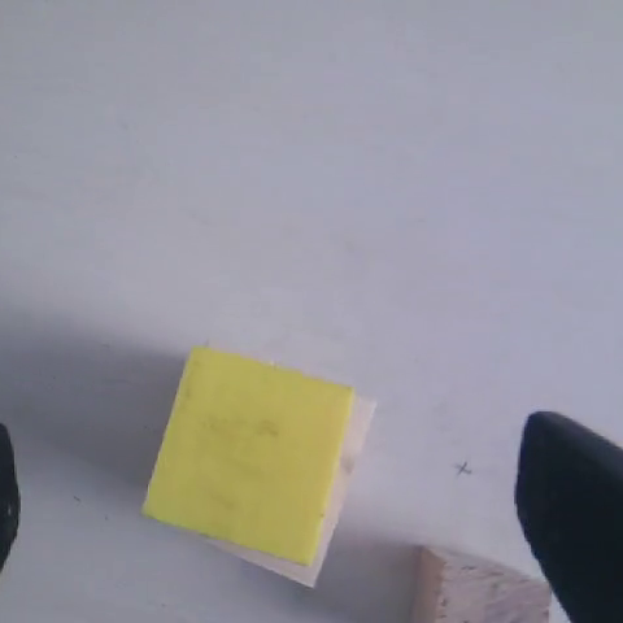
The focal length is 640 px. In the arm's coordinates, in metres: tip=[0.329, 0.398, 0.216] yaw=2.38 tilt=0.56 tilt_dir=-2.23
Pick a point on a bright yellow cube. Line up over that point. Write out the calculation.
Bright yellow cube: pixel (244, 473)
Going straight down, the gripper lands at: (276, 442)
Error right in the picture ~ -0.011 m
Error up in the picture ~ -0.010 m
Picture right, in the arm's axes = (cos(yaw), sin(yaw)) = (cos(2.38), sin(2.38)) = (-0.724, 0.690)
Picture up, in the arm's axes = (-sin(yaw), cos(yaw)) = (-0.690, -0.724)
Move = error right * picture right + error up * picture up = -0.011 * (-0.724, 0.690) + (-0.010) * (-0.690, -0.724) = (0.015, 0.000) m
New position = tip + move = (0.329, 0.398) + (0.015, 0.000) = (0.344, 0.398) m
Distance to move = sqrt(0.015**2 + 0.000**2) = 0.015 m
Lined up to begin with (within 0.02 m)? 0.015 < 0.02, so yes
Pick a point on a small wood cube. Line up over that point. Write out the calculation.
Small wood cube: pixel (461, 587)
Going straight down, the gripper lands at: (276, 442)
Error right in the picture ~ 0.083 m
Error up in the picture ~ -0.065 m
Picture right, in the arm's axes = (cos(yaw), sin(yaw)) = (cos(2.38), sin(2.38)) = (-0.724, 0.690)
Picture up, in the arm's axes = (-sin(yaw), cos(yaw)) = (-0.690, -0.724)
Move = error right * picture right + error up * picture up = 0.083 * (-0.724, 0.690) + (-0.065) * (-0.690, -0.724) = (-0.015, 0.104) m
New position = tip + move = (0.329, 0.398) + (-0.015, 0.104) = (0.314, 0.502) m
Distance to move = sqrt((-0.015)**2 + 0.104**2) = 0.105 m
Lined up to begin with (within 0.02 m)? 0.105 >= 0.02, so no
